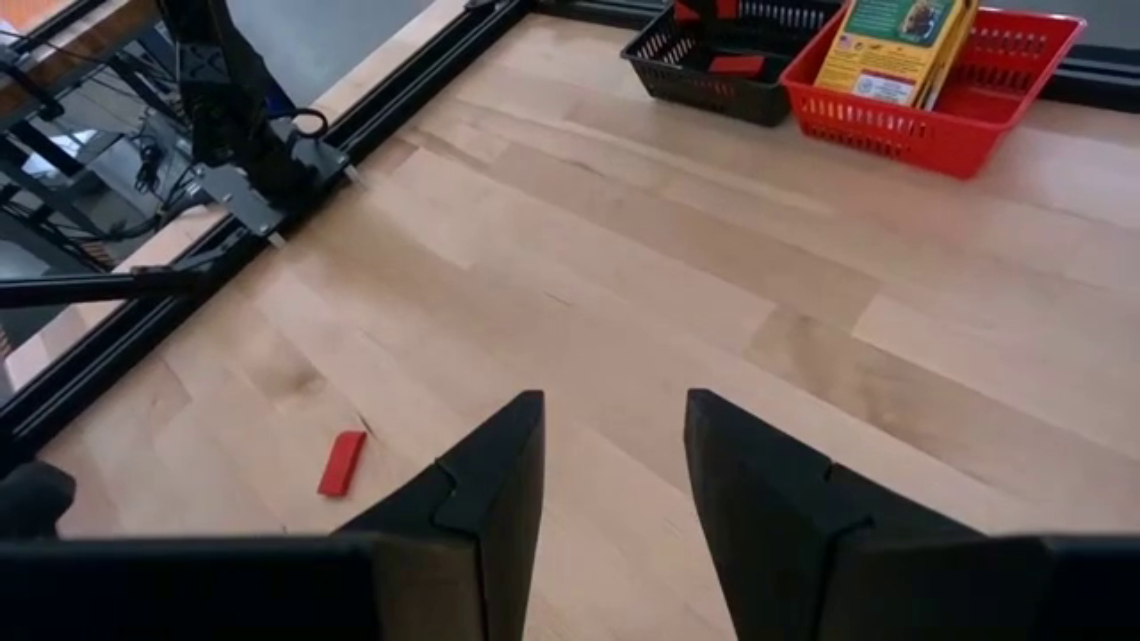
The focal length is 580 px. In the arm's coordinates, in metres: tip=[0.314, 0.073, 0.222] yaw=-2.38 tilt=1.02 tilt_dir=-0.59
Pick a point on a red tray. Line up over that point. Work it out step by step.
Red tray: at (944, 139)
Spot straight below the gripper: (746, 610)
Error right in the image ≈ 0.177 m
Error up in the image ≈ 0.267 m
Image right, in the arm's axes = (cos(yaw), sin(yaw)) = (cos(-2.38), sin(-2.38)) = (-0.724, -0.690)
Image up, in the arm's axes = (-sin(yaw), cos(yaw)) = (0.690, -0.724)
Move = error right * image right + error up * image up = 0.177 * (-0.724, -0.690) + 0.267 * (0.690, -0.724) = (0.056, -0.315) m
Goal = tip + move = (0.314, 0.073) + (0.056, -0.315) = (0.370, -0.242) m
Distance to move = sqrt(0.056^2 + (-0.315)^2) = 0.320 m
Lined up already (within 0.02 m)? 0.320 >= 0.02, so no
